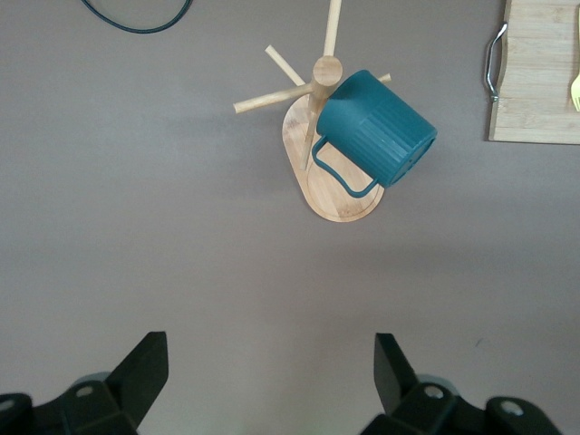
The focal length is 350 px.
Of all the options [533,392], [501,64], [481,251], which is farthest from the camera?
[533,392]

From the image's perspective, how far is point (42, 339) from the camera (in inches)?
25.29

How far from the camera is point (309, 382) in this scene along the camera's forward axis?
0.652m

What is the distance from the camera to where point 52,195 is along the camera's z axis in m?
0.598

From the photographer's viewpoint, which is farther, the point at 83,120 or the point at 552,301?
the point at 552,301

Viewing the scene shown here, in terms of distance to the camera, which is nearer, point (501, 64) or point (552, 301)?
point (501, 64)

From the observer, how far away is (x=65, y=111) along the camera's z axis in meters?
0.575

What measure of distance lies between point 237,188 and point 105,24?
33.1cm

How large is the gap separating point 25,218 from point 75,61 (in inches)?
11.09

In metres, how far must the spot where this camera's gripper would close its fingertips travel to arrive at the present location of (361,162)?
0.234

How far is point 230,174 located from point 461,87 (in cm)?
40.2

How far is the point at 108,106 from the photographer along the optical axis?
57.3 centimetres

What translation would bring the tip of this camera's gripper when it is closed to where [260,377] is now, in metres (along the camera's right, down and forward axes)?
(-0.050, 0.228, 0.487)

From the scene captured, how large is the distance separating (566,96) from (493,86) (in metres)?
0.111

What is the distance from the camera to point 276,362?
2.120ft

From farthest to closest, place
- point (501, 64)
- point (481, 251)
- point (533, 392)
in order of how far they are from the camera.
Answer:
point (533, 392) > point (481, 251) > point (501, 64)

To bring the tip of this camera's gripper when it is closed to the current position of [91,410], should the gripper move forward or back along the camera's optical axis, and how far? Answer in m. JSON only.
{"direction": "back", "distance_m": 0.068}

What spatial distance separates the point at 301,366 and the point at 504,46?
63.3 centimetres

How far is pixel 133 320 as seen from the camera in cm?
63.5

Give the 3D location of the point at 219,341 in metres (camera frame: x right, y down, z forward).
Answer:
(-0.133, 0.219, 0.640)

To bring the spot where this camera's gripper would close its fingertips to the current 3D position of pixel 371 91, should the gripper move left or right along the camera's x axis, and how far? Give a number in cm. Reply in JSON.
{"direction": "right", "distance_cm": 8.4}

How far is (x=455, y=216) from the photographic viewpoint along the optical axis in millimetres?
597

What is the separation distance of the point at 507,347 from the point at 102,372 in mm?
749

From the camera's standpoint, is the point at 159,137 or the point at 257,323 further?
the point at 257,323

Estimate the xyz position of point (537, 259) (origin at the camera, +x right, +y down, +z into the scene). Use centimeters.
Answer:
(42.8, 6.7, 60.8)

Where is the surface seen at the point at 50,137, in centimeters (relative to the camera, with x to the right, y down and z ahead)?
(-40.5, -14.1, 58.2)

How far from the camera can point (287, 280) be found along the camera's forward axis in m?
0.619
